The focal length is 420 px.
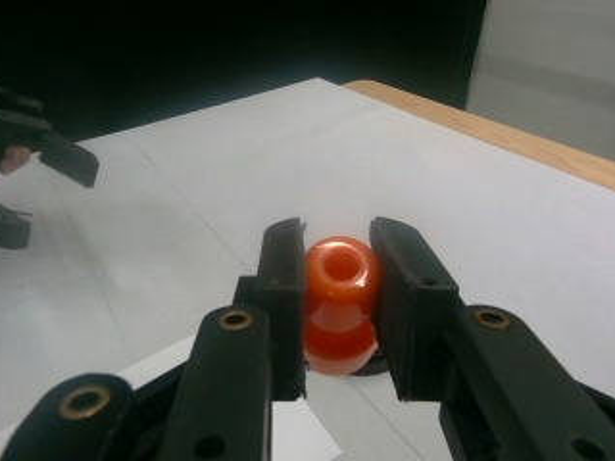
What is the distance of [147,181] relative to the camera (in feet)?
1.320

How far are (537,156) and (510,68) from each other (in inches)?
52.65

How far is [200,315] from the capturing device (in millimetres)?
265

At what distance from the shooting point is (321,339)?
9.4 centimetres

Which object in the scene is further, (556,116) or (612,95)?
(556,116)

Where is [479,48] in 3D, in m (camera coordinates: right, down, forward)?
(0.664, -0.703, 1.617)

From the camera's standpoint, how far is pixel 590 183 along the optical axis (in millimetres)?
380

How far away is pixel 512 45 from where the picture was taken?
5.021 feet

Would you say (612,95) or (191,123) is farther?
(612,95)

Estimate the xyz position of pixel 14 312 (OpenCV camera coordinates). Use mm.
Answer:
(-194, 54, 271)

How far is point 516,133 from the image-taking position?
20.06 inches

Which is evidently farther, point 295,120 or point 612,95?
point 612,95

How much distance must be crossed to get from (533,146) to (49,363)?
50.5 cm

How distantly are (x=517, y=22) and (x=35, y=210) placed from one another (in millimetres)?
1658

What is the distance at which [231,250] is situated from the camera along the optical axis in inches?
12.42

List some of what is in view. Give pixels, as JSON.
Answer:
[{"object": "orange stamp", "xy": [339, 306]}]

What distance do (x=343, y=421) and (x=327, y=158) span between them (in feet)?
0.911

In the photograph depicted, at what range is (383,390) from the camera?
219 mm
